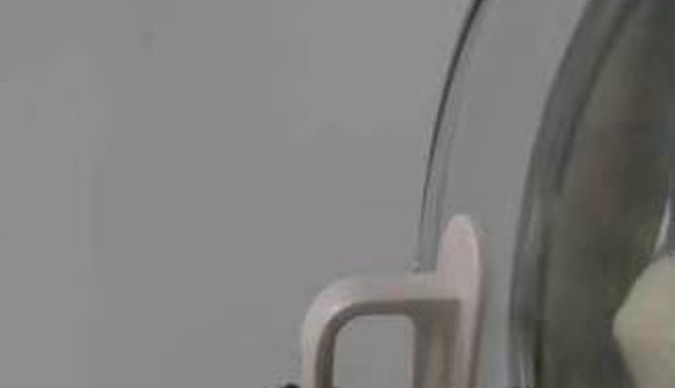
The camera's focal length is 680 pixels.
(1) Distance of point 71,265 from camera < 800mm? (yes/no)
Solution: yes
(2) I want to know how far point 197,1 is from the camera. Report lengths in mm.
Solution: 506mm
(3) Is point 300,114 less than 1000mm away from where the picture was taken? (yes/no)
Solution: yes
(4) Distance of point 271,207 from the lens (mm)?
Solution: 513mm
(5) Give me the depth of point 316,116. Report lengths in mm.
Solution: 519mm
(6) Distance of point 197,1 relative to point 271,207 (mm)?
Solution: 162mm
